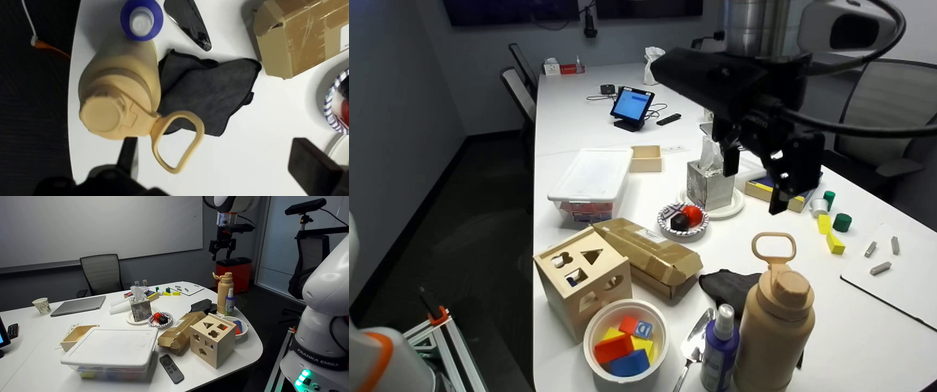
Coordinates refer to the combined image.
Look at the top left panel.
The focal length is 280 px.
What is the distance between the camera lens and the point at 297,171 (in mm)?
153

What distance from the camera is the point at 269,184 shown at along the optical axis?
0.60 metres

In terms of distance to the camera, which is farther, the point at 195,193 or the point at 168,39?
the point at 195,193

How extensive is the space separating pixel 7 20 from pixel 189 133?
99.9cm

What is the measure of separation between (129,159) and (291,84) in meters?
0.46

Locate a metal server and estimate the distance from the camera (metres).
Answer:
[188,18], 0.454 metres

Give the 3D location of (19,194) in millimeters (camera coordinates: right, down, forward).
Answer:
(-824, 516, 1445)

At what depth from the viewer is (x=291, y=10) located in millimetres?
392

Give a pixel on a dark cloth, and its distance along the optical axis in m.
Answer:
[210,90], 0.472 m

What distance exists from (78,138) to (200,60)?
268mm

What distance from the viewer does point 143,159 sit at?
552 mm

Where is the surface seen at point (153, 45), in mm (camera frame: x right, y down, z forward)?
(-33, -82, 448)

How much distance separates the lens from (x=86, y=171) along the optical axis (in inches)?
21.72

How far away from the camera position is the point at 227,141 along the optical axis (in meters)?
0.55

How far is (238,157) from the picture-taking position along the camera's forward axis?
0.57m

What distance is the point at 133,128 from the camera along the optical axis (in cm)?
26.7

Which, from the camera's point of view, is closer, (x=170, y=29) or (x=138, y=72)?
(x=138, y=72)

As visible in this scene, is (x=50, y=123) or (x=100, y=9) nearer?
(x=100, y=9)

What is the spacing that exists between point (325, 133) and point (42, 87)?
111.8 cm
